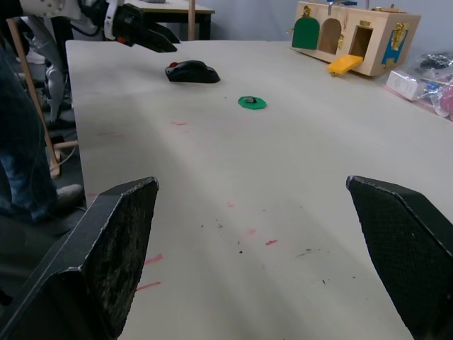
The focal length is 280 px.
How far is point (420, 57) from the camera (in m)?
0.620
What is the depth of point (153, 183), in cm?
10.2
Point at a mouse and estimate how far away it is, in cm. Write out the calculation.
Location: (191, 71)
Endpoints: (165, 70), (216, 72)
Apparent size = √((216 − 165)² + (72 − 70)²) = 51 px
Real size ≈ 9.6 cm
Distance = focal length × real size / apparent size = 280 × 9.6 / 51 = 52.7 cm
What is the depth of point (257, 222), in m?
0.251
